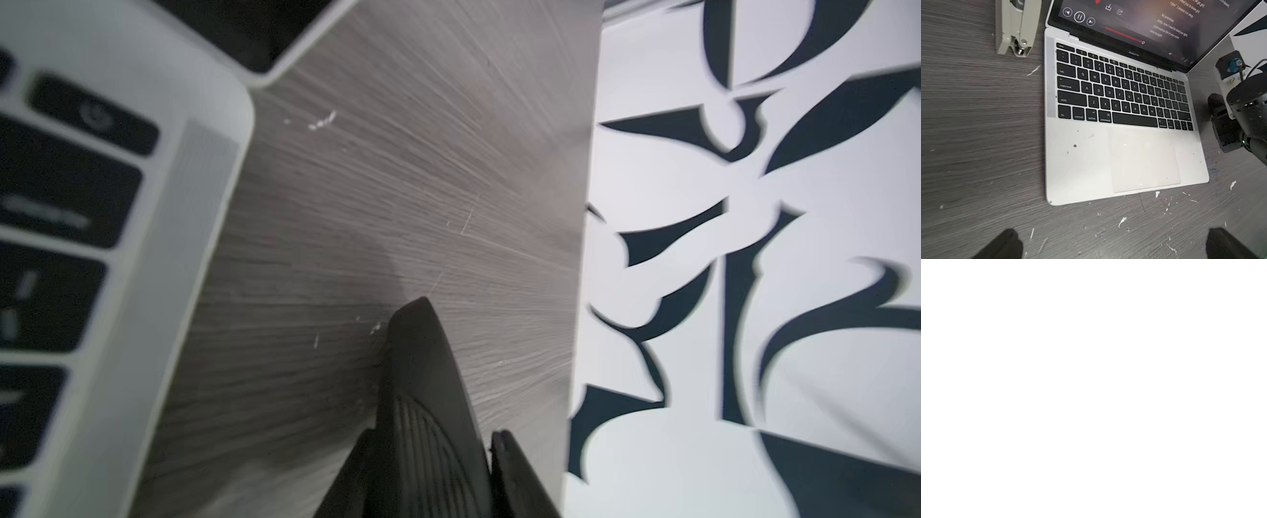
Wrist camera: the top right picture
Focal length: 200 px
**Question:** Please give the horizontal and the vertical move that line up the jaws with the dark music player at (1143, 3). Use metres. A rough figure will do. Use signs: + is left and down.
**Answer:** (-0.04, -0.11)

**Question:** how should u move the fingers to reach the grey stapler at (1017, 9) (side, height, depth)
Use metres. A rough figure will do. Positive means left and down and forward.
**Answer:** (0.10, -0.10, 0.19)

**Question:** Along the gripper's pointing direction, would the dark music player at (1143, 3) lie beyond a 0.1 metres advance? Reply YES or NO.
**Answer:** YES

